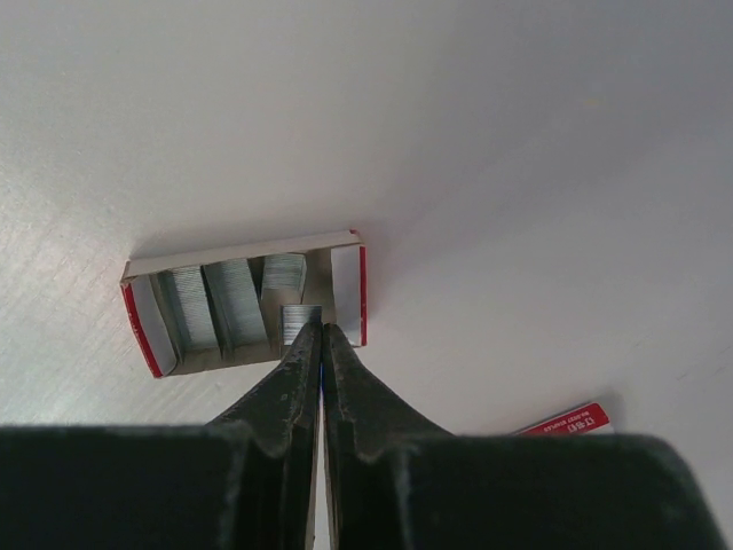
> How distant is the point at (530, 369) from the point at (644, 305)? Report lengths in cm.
Best guess: 4.7 centimeters.
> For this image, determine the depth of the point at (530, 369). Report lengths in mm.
The camera is 195 millimeters from the point at (530, 369).
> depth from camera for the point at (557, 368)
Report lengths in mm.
Somewhere near 198 millimeters.
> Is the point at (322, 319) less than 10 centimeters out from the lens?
no
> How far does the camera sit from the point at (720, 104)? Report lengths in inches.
About 6.0 inches from the camera.
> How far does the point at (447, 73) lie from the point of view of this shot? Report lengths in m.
It's 0.129 meters away.
